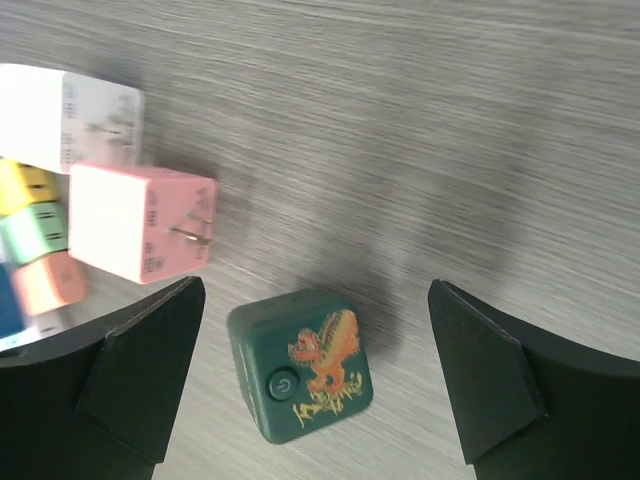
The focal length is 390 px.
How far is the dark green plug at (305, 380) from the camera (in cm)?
18.9
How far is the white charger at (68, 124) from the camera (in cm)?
23.0
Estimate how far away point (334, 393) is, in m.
0.180
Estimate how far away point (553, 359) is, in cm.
7.2
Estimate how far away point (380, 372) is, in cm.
22.7
